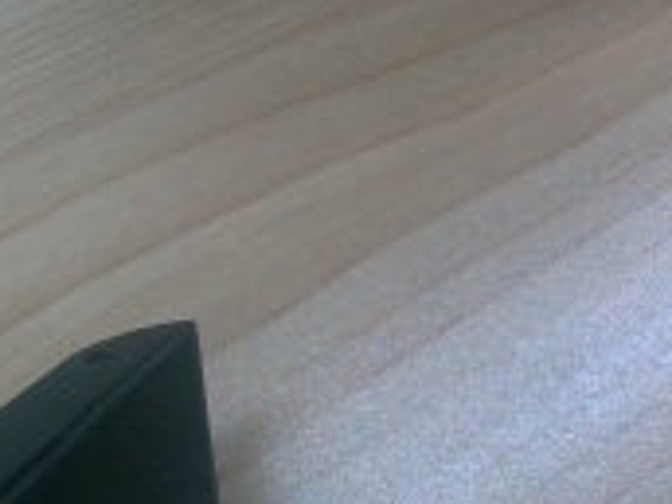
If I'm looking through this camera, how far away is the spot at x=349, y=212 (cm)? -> Approx. 16.9 centimeters.
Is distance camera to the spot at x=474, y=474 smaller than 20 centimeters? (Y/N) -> Y.
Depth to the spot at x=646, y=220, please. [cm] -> Approx. 15.8 centimeters.
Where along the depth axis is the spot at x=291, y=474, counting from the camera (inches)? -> Approx. 5.8 inches.
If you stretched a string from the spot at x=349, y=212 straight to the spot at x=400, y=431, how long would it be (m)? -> Approx. 0.045 meters.
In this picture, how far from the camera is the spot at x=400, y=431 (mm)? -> Approx. 147 millimeters.
